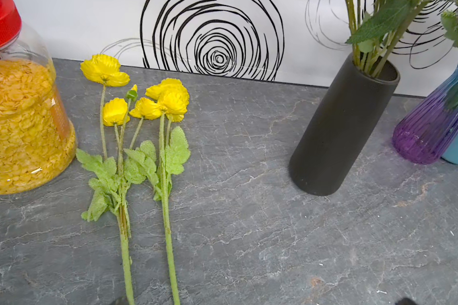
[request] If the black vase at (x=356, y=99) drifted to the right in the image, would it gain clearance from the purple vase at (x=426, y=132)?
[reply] no
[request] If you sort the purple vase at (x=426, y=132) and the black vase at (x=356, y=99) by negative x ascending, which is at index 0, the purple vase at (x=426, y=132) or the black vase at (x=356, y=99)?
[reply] the purple vase
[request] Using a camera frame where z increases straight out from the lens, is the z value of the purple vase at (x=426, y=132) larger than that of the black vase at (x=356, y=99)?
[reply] yes
